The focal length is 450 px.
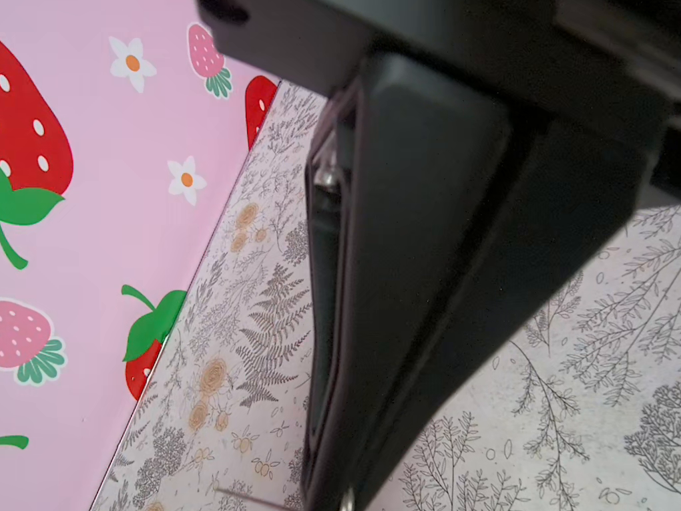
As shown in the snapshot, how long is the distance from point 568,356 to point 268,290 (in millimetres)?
308

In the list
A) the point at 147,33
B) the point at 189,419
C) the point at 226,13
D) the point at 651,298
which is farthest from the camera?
the point at 147,33

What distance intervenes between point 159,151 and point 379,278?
0.616 m

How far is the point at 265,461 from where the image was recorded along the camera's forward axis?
37.7 centimetres

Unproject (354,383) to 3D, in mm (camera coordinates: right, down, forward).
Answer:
(2, 21, 76)

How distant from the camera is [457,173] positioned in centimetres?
6.5

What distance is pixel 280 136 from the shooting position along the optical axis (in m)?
0.667

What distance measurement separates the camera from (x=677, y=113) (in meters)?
0.083

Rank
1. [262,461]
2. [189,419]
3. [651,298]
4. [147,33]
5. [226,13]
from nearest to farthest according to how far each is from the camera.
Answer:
1. [226,13]
2. [651,298]
3. [262,461]
4. [189,419]
5. [147,33]

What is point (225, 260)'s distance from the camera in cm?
57.9

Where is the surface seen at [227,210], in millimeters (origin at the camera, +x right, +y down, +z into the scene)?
(-166, -57, 648)

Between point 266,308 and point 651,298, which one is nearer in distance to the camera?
point 651,298

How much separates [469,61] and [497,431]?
10.93 inches

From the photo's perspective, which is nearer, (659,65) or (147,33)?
(659,65)

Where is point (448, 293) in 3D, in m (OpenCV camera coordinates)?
(0.017, 0.006, 0.073)

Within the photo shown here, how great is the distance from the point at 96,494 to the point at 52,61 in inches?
18.85

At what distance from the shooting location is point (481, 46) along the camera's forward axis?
63mm

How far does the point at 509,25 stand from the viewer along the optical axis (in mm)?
64

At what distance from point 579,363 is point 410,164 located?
0.901ft

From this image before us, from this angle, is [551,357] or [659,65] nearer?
[659,65]

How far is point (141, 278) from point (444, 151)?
586 mm

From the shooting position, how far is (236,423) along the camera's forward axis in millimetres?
420

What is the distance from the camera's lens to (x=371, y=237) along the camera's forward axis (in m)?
0.068
